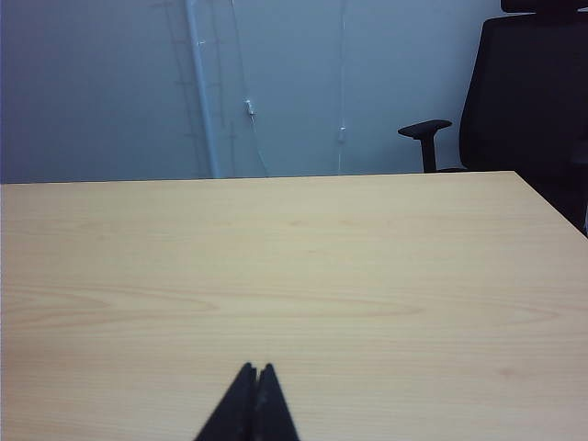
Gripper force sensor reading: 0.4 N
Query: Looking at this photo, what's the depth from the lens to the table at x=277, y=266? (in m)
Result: 0.47
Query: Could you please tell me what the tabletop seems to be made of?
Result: Wood or wood-effect laminate
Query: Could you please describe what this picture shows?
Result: The picture shows an empty, light-coloured table with a black office chair behind it on the right, a bluish-grey wall in the background, and the dark tip of a gripper at the bottom edge.
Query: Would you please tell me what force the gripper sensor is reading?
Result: 0.4 N
